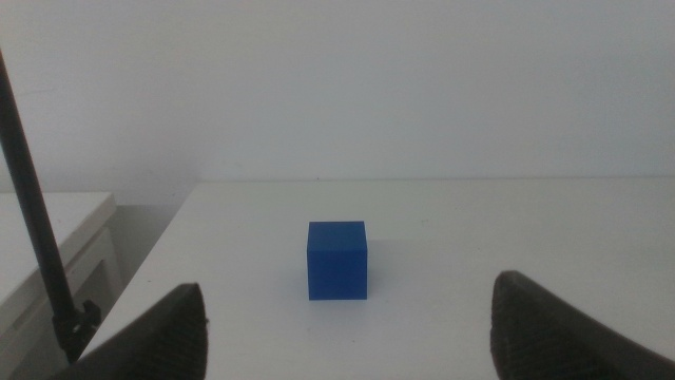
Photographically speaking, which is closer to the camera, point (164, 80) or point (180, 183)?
point (164, 80)

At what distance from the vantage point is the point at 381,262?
1.566 feet

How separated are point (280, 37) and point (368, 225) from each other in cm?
24.9

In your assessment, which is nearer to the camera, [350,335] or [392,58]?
[350,335]

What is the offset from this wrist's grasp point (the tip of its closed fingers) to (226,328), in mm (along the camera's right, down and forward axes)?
(-95, 83, 274)

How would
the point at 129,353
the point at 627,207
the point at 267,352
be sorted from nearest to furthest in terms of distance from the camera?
the point at 129,353 → the point at 267,352 → the point at 627,207

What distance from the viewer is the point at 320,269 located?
1.335 feet

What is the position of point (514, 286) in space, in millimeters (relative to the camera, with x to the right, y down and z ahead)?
(39, 21, 106)

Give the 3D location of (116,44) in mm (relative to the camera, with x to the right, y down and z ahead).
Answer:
(-268, -175, 582)

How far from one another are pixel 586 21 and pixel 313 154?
0.366 meters

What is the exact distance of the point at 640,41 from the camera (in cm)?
57.3

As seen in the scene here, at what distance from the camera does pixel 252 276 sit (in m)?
0.461

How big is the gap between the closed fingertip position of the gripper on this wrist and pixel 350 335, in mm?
278

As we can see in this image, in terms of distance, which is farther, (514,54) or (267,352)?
(514,54)

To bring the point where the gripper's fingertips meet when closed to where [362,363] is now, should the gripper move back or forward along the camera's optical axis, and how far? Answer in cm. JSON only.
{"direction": "forward", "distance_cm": 23.6}

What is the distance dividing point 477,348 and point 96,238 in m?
0.474

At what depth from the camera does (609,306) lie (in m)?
0.404

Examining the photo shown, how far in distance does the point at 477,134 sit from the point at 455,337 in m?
0.324

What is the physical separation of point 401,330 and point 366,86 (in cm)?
32.4

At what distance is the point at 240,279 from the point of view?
1.497 ft

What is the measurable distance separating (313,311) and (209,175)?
0.316m

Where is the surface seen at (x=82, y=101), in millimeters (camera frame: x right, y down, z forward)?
(-325, -112, 614)

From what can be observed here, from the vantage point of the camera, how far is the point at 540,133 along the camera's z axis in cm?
62.4

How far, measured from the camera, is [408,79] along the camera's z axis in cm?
59.5

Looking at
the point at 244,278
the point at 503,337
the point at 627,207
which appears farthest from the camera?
the point at 627,207

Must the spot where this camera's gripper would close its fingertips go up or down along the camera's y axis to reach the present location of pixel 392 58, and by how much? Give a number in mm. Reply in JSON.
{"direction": "up", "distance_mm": 191}

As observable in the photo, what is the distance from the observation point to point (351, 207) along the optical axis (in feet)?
1.935
